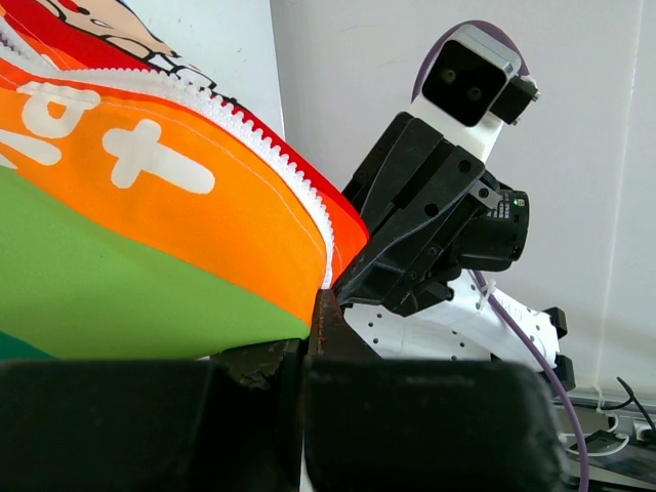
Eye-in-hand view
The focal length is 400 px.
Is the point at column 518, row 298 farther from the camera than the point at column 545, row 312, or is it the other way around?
the point at column 518, row 298
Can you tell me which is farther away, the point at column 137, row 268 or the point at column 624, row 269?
the point at column 624, row 269
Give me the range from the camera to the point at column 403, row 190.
8.7 inches
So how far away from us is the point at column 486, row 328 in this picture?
16.3 inches
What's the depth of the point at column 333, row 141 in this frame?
30.6 inches
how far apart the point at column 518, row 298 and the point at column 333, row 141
17.9 inches
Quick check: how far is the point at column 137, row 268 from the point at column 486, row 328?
15.5 inches
